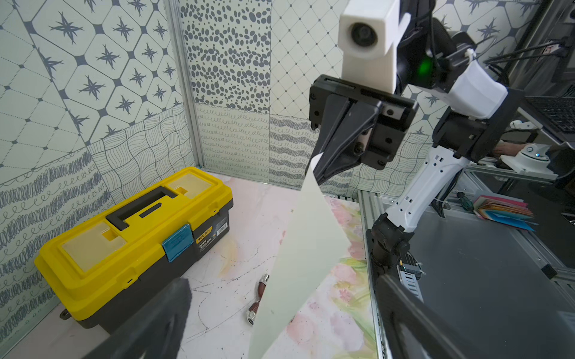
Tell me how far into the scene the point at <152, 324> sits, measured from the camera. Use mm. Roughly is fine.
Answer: 71 millimetres.
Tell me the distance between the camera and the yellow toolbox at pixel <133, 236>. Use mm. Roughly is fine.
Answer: 394 millimetres.
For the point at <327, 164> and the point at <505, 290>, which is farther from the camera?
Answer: The point at <505, 290>.
